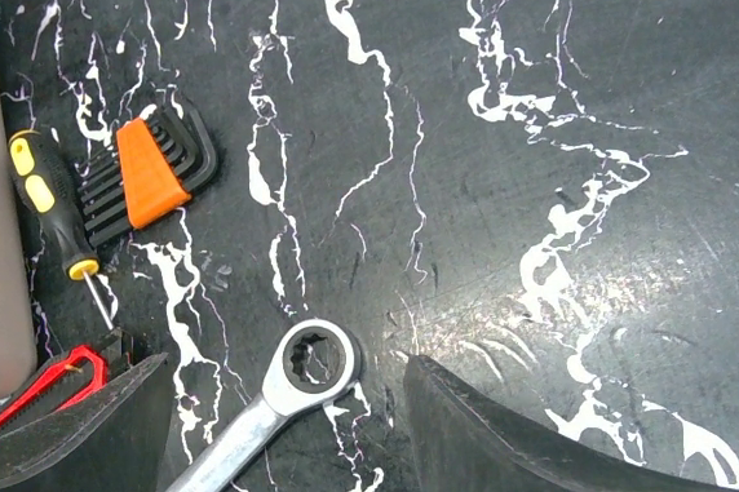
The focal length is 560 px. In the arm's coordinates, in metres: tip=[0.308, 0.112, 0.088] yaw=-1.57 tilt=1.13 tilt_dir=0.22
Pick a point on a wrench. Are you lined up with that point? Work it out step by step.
Wrench: pixel (295, 393)
Where the gripper would land if lowered vertically: (368, 382)
Gap right in the picture ~ -0.027 m
Gap up in the picture ~ -0.003 m
Picture right, in the arm's axes = (cos(yaw), sin(yaw)) = (cos(-1.57), sin(-1.57)) = (0.001, -1.000)
Picture up, in the arm's axes = (-sin(yaw), cos(yaw)) = (1.000, 0.001)
Move = gap right * picture right + gap up * picture up = -0.027 * (0.001, -1.000) + (-0.003) * (1.000, 0.001) = (-0.003, 0.027) m
New position = tip + move = (0.308, 0.112) + (-0.003, 0.027) = (0.305, 0.139) m
Length of the move = sqrt((-0.003)**2 + 0.027**2) = 0.027 m
Lined up (within 0.02 m)? 0.027 >= 0.02, so no
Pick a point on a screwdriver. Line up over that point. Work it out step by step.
Screwdriver: pixel (40, 174)
Where the gripper would land if lowered vertically: (368, 382)
Gap right in the picture ~ -0.154 m
Gap up in the picture ~ 0.104 m
Picture right, in the arm's axes = (cos(yaw), sin(yaw)) = (cos(-1.57), sin(-1.57)) = (0.001, -1.000)
Picture up, in the arm's axes = (-sin(yaw), cos(yaw)) = (1.000, 0.001)
Move = gap right * picture right + gap up * picture up = -0.154 * (0.001, -1.000) + 0.104 * (1.000, 0.001) = (0.104, 0.154) m
New position = tip + move = (0.308, 0.112) + (0.104, 0.154) = (0.412, 0.266) m
Length of the move = sqrt(0.104**2 + 0.154**2) = 0.186 m
Lined up before the move (within 0.02 m)? 0.186 >= 0.02, so no
